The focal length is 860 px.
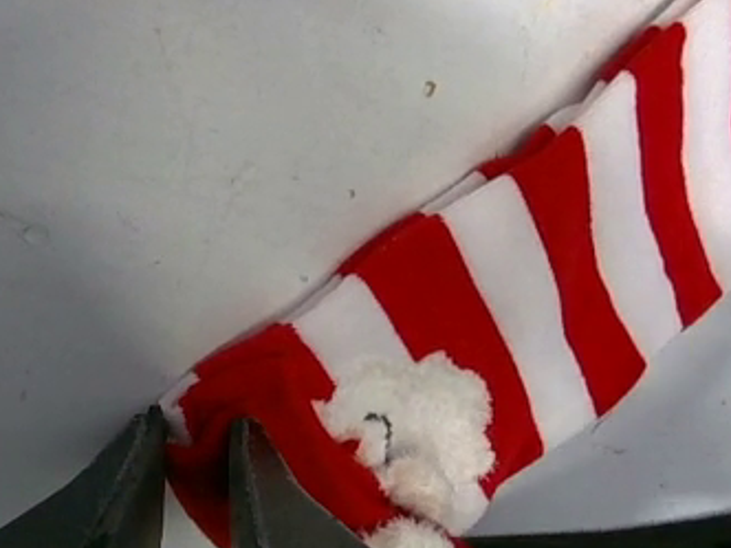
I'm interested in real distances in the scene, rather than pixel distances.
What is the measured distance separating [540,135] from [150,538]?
0.107 m

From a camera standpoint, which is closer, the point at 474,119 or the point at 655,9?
the point at 474,119

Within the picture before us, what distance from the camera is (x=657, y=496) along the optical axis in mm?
283

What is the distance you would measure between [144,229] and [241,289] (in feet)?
0.075

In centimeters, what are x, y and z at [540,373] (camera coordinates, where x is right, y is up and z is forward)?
(3.6, -2.1, 18.9)

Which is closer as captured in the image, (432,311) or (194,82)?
(194,82)

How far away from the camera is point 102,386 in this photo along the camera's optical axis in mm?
137

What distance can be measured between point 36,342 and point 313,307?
5.0cm

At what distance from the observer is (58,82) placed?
115 mm

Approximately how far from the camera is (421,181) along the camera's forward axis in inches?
6.51

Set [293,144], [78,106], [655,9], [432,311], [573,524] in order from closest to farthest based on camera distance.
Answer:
[78,106]
[293,144]
[432,311]
[655,9]
[573,524]

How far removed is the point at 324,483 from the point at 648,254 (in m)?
0.092

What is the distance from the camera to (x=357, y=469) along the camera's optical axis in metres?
0.163

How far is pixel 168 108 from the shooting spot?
0.127 metres

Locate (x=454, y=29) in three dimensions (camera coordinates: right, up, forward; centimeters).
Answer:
(1.5, 4.2, 15.7)

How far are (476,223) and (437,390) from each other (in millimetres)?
33

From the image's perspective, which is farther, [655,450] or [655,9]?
[655,450]

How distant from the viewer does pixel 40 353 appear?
0.128 meters

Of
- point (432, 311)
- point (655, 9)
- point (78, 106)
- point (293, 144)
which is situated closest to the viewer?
point (78, 106)

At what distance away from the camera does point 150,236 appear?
133mm

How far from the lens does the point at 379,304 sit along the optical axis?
16.0 cm

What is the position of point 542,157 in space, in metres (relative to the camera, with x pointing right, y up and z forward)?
(0.033, 0.022, 0.171)

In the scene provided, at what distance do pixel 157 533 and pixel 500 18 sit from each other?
0.108 meters
